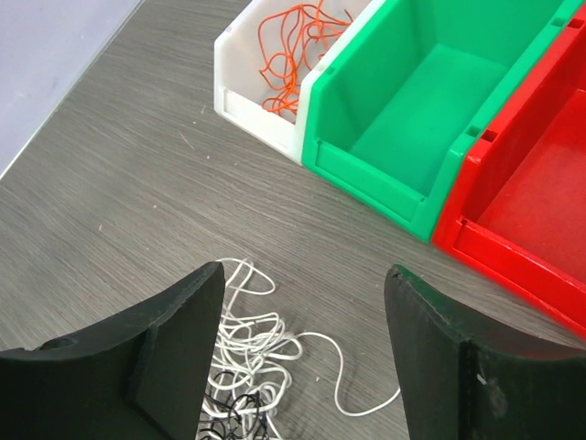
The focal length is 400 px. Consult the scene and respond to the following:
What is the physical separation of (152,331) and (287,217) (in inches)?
10.19

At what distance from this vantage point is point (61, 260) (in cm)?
42.7

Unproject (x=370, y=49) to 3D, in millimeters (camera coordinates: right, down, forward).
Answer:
(58, -126, 291)

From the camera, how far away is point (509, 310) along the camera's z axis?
248 millimetres

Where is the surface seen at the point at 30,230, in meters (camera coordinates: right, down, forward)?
(-0.303, 0.012, 0.468)

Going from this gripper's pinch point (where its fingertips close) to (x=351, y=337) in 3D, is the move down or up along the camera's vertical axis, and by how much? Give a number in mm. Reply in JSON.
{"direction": "down", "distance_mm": 64}

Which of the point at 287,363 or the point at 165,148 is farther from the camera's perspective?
the point at 165,148

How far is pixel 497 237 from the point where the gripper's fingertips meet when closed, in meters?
0.139

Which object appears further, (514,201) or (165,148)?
(165,148)

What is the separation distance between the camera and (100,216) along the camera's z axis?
16.98 inches

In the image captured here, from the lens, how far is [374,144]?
0.334m

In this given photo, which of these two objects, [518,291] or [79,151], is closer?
[518,291]

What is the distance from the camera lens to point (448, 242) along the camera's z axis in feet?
0.798

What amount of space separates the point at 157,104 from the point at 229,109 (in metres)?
0.149

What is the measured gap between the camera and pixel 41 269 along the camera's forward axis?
433 mm

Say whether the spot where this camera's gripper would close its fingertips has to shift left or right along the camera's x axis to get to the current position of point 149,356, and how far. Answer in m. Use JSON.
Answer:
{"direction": "left", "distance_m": 0.033}

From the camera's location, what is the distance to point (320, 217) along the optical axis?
1.080 feet

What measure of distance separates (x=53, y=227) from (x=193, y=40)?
10.93 inches

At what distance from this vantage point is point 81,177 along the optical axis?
0.471 metres

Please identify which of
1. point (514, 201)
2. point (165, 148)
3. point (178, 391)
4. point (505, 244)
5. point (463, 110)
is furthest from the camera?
point (165, 148)

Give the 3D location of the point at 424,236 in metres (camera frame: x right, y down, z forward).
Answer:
(0.086, 0.011, 0.256)

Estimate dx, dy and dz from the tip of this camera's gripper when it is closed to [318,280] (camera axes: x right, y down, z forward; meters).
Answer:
(0.017, 0.027, 0.157)

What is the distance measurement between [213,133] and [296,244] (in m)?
0.166

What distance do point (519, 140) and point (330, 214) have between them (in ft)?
0.482

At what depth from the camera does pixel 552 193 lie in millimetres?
264

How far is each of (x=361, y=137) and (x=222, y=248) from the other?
0.513 ft

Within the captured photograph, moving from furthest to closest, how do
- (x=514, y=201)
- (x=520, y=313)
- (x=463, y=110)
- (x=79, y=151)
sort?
1. (x=79, y=151)
2. (x=463, y=110)
3. (x=514, y=201)
4. (x=520, y=313)
